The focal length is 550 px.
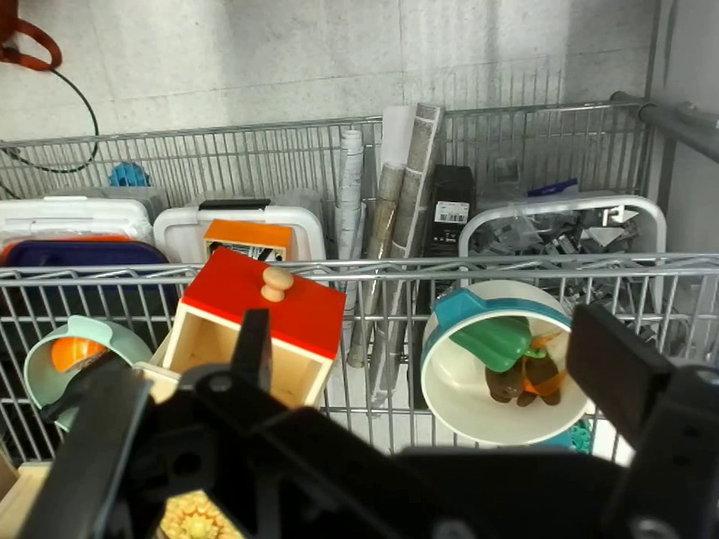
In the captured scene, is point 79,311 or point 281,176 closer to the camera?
point 79,311

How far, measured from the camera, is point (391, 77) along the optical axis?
1.048m

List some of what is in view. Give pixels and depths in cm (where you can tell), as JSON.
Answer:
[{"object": "green pepper toy", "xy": [496, 340], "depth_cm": 41.7}, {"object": "white bowl", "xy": [482, 418], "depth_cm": 44.6}, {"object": "open red-fronted drawer", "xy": [257, 300]}]

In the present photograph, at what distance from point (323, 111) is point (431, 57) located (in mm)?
225

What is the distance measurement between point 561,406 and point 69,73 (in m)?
1.122

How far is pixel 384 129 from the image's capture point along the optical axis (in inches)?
37.64

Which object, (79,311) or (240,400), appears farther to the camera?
(79,311)

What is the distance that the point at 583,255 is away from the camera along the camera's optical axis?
0.446 metres

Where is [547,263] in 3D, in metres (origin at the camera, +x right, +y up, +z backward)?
(0.146, 0.005, -0.442)

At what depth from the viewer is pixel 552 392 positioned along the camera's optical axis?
437mm

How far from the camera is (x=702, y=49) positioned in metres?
0.790

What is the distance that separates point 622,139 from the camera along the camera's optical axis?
3.288 ft

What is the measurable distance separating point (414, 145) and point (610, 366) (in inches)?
32.79

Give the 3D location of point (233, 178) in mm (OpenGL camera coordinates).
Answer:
(-261, 188, -1119)

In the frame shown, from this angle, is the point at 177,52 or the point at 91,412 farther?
the point at 177,52

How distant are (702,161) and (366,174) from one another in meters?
0.517

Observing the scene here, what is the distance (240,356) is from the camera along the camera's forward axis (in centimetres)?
12.6

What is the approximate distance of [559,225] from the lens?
91.2 cm
